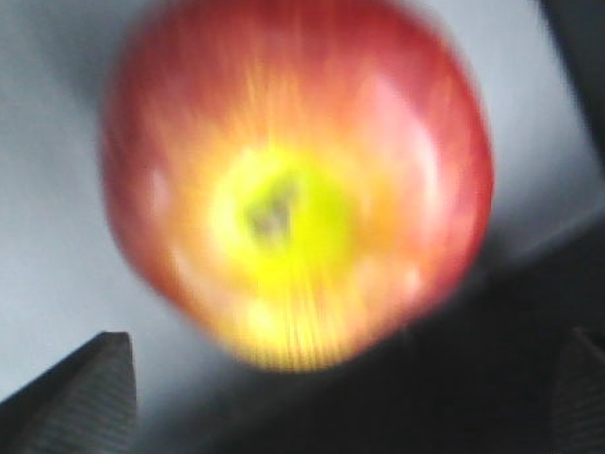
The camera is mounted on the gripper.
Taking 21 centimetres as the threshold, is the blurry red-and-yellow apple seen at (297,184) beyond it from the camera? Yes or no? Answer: No.
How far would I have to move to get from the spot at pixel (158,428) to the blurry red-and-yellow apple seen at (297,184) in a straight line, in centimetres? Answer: About 12.1 centimetres.
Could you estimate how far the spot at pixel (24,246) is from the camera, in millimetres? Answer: About 180 millimetres.
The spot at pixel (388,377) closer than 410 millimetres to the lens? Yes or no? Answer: Yes.
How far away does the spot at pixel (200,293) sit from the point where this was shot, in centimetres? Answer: About 12.5 centimetres.
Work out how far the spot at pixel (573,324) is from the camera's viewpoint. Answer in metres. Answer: About 0.199 metres.
